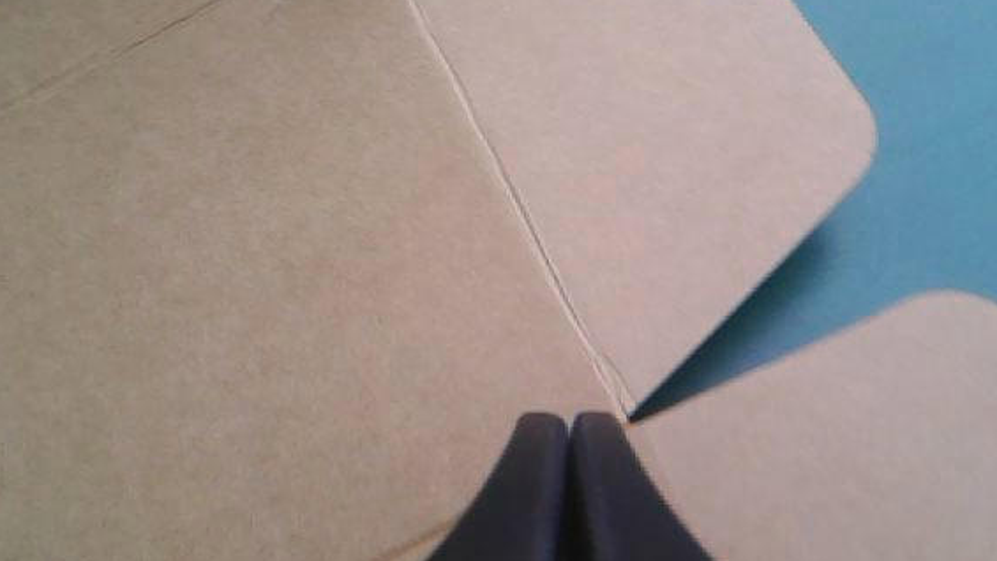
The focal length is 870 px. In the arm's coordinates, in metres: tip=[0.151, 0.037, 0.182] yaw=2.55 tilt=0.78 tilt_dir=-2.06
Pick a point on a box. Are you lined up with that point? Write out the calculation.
Box: pixel (207, 306)
Where the gripper would land, going straight down: (600, 541)
Error right in the picture ~ -0.111 m
Error up in the picture ~ 0.063 m
Picture right, in the arm's axes = (cos(yaw), sin(yaw)) = (cos(2.55), sin(2.55)) = (-0.830, 0.558)
Picture up, in the arm's axes = (-sin(yaw), cos(yaw)) = (-0.558, -0.830)
Move = error right * picture right + error up * picture up = -0.111 * (-0.830, 0.558) + 0.063 * (-0.558, -0.830) = (0.057, -0.114) m
Goal = tip + move = (0.151, 0.037) + (0.057, -0.114) = (0.208, -0.077) m
Length of the move = sqrt(0.057**2 + (-0.114)**2) = 0.127 m
Lined up (within 0.02 m)? 0.127 >= 0.02, so no
